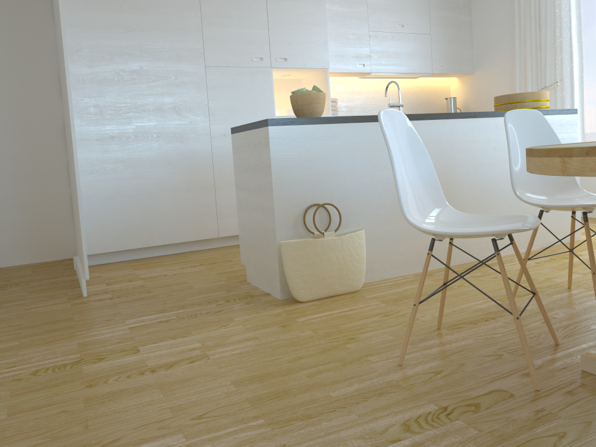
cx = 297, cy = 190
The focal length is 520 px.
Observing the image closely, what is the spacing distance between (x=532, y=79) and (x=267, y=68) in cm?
265

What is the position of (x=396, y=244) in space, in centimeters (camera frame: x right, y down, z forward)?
(58, 31, 303)

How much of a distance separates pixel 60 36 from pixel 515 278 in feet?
10.0

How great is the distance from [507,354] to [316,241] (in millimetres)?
1082

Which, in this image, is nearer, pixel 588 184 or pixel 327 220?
pixel 327 220

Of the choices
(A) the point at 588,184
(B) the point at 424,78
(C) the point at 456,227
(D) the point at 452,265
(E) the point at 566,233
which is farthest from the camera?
(B) the point at 424,78

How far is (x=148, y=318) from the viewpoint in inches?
100

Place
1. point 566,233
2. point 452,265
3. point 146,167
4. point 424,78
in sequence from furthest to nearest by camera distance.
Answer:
point 424,78 > point 146,167 > point 566,233 > point 452,265

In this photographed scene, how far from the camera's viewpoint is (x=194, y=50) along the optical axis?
428 centimetres

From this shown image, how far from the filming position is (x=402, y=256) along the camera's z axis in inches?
120

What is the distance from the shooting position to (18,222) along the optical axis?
429 centimetres

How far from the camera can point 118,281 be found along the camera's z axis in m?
3.42

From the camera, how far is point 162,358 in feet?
6.59

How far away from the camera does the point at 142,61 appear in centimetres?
410

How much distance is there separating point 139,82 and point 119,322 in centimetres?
221

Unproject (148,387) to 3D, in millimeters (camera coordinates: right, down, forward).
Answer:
(-507, 667, 1750)

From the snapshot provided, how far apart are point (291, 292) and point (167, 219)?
1931 millimetres

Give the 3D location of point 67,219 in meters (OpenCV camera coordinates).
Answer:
(-1.99, 0.24, 4.45)

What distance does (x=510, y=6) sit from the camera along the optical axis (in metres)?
5.35

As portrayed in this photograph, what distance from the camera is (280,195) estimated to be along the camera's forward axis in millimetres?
2689

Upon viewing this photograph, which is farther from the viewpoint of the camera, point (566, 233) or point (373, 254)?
point (566, 233)

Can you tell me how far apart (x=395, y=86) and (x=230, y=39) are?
88.7 inches

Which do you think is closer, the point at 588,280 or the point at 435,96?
the point at 588,280
